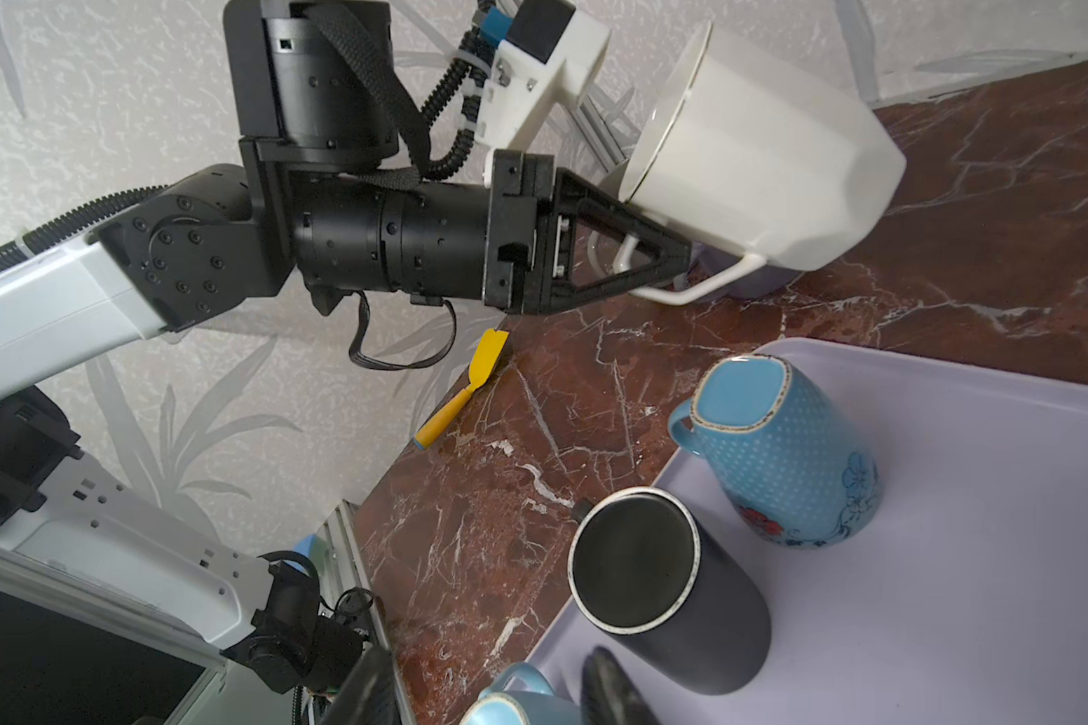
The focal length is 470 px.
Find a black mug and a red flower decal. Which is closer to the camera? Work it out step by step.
Black mug: at (662, 590), depth: about 24.0 cm
Red flower decal: at (762, 522), depth: about 28.9 cm
Depths: 24.0 < 28.9
Closer: black mug
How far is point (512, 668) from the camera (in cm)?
32.1
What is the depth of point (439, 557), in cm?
54.4
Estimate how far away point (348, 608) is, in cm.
57.3
